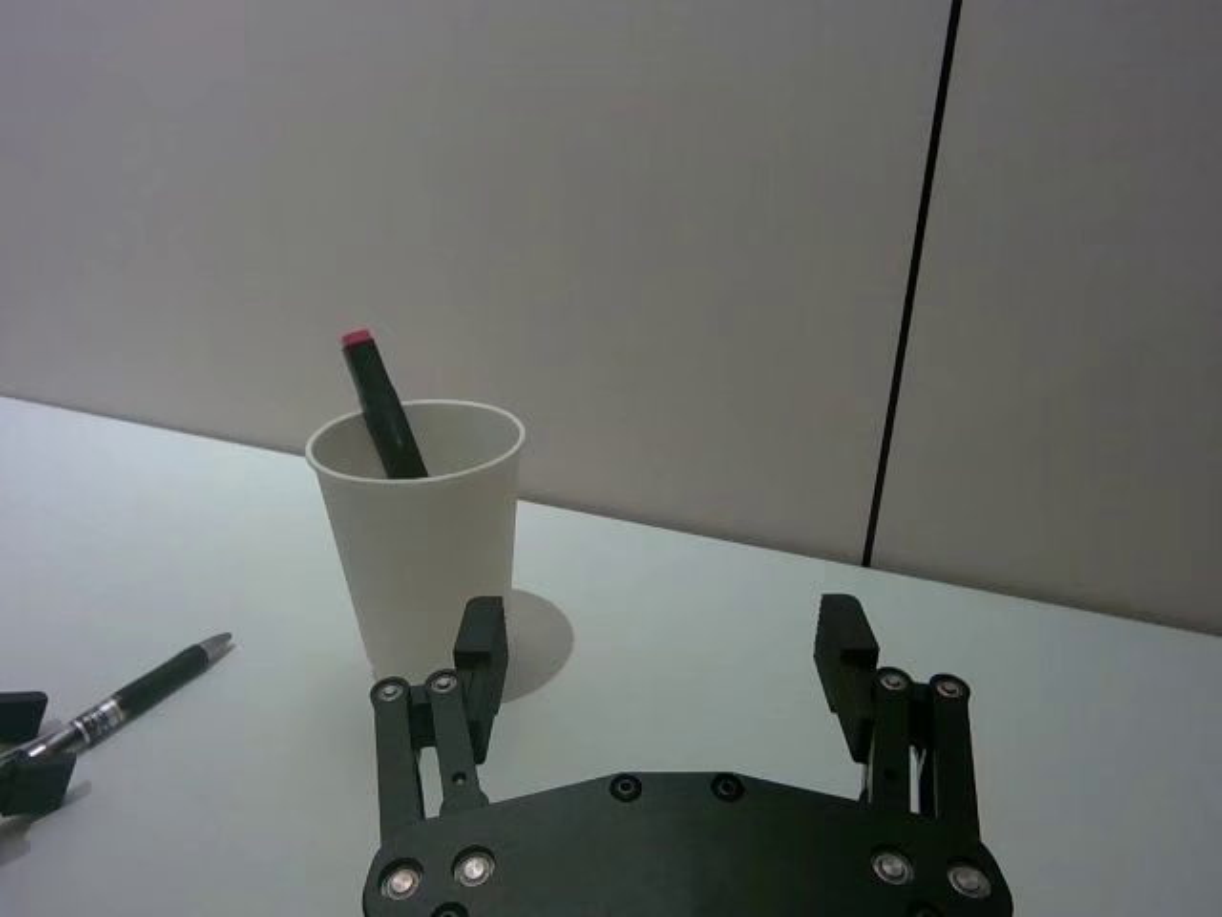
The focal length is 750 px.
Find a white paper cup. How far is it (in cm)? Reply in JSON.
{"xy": [426, 545], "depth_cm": 28.6}
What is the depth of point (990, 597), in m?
0.416
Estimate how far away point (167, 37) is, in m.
0.478
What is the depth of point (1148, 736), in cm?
32.1
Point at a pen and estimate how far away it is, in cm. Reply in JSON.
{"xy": [149, 688], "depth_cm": 32.0}
